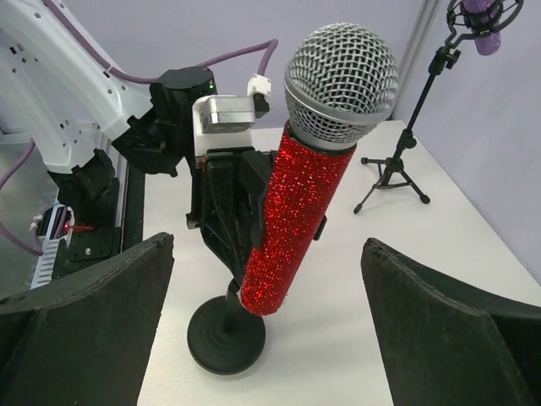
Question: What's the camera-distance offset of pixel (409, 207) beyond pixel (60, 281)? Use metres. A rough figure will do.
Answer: approx. 0.62 metres

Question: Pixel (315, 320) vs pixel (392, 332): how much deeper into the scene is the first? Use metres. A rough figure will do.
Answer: approx. 0.41 metres

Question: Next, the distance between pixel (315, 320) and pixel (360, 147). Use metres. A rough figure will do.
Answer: approx. 0.48 metres

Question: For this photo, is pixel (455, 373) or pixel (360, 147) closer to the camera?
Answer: pixel (455, 373)

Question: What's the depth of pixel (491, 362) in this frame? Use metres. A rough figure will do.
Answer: approx. 0.06 metres

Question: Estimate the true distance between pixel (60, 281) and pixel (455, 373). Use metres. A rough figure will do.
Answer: approx. 0.10 metres

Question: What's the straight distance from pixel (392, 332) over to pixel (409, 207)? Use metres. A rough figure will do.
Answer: approx. 0.65 metres

